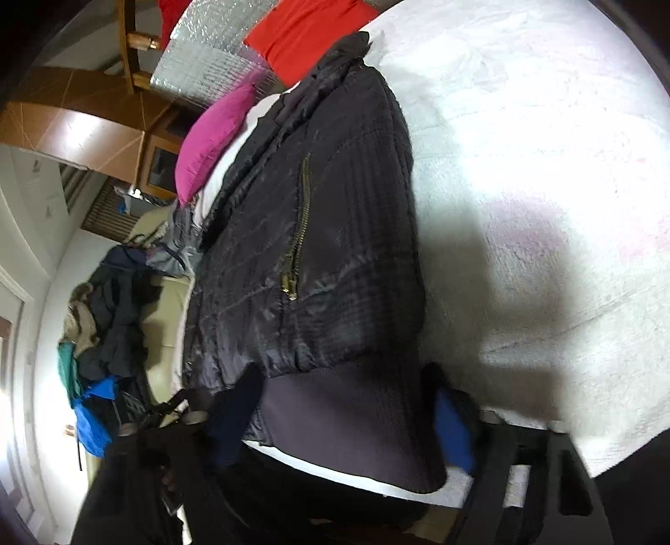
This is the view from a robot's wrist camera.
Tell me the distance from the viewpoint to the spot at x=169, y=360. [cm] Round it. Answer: 71 centimeters
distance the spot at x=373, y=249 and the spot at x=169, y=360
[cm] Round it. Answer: 88 centimeters
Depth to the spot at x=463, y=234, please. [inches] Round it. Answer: 4 inches
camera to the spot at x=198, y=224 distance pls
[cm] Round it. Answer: 80 centimeters
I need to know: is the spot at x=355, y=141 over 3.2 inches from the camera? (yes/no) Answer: yes
